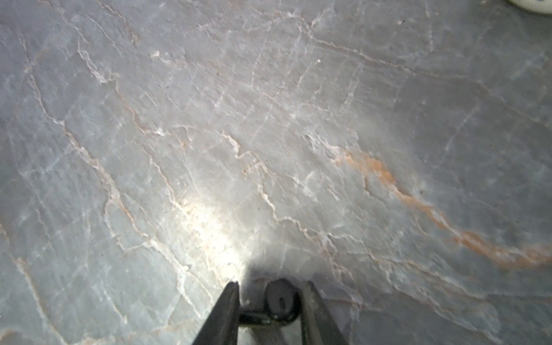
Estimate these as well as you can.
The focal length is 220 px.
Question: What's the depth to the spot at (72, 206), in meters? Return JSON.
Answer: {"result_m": 0.122}

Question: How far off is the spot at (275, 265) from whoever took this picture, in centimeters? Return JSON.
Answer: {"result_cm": 10.1}

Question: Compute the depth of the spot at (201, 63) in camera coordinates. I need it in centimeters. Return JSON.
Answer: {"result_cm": 11.8}

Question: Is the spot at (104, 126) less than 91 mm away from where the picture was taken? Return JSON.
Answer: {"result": false}

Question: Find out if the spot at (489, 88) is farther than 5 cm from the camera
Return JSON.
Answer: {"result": true}

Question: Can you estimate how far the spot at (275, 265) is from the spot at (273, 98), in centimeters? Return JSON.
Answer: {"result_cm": 7.4}

